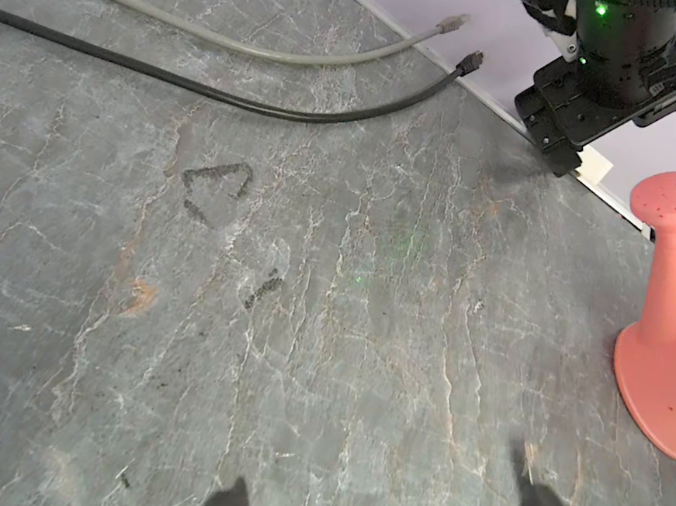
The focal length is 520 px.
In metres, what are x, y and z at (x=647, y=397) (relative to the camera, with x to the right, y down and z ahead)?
(0.208, 0.090, 0.342)

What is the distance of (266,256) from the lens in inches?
11.72

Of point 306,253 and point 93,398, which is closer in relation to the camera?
point 93,398

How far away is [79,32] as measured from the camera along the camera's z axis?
31.6 cm

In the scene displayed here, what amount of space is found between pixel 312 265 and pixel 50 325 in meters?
0.131

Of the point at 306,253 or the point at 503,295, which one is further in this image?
the point at 503,295

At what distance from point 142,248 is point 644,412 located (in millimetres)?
330

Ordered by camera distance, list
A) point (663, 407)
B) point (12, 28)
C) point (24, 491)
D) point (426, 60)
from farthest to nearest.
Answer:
point (426, 60), point (663, 407), point (12, 28), point (24, 491)

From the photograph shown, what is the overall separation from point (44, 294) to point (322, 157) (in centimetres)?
17.6

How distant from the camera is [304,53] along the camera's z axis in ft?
1.269

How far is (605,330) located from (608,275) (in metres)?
0.050

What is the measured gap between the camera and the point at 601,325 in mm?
380

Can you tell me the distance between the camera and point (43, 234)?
0.257 meters

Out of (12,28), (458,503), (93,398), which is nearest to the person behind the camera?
(93,398)

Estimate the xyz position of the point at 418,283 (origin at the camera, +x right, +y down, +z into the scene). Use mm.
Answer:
(53, 17, 332)

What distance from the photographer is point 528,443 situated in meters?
0.302

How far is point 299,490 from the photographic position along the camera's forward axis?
25.0 cm

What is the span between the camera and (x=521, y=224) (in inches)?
15.64

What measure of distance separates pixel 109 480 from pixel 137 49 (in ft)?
0.758

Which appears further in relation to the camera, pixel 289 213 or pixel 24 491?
pixel 289 213

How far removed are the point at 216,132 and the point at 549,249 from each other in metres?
0.257

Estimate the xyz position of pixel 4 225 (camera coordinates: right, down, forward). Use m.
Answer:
(-0.152, -0.013, 0.252)

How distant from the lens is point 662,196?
285 mm
